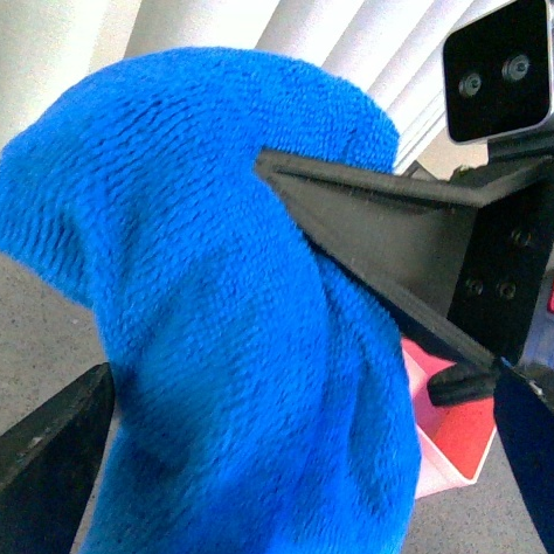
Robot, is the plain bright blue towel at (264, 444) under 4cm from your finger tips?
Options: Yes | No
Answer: Yes
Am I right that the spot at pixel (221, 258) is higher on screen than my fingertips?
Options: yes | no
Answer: yes
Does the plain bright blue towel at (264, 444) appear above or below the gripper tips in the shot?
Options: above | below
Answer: below
